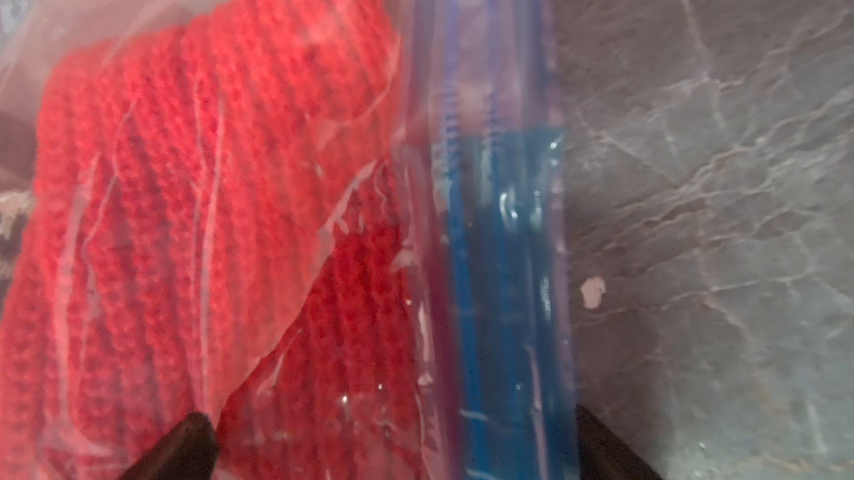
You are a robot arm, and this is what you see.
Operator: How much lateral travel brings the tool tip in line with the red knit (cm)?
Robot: 4.2 left
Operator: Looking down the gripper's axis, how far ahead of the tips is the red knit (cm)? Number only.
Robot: 2.8
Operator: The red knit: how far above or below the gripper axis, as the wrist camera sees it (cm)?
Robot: 6.2 up
